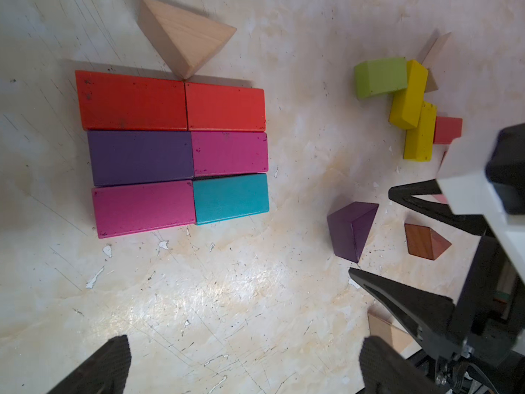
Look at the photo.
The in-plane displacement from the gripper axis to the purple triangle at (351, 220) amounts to 0.100 metres to the right and 0.021 metres down.
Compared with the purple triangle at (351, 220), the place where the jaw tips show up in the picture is lower.
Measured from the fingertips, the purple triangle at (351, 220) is 0.172 metres away.
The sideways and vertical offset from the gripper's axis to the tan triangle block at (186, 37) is 0.033 metres to the left and 0.108 metres up.
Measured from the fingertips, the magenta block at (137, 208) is 0.103 metres away.
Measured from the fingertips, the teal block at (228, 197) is 0.107 metres away.
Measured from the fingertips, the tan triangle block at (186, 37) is 0.157 metres away.
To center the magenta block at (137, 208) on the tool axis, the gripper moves 0.066 metres to the left and 0.020 metres up.
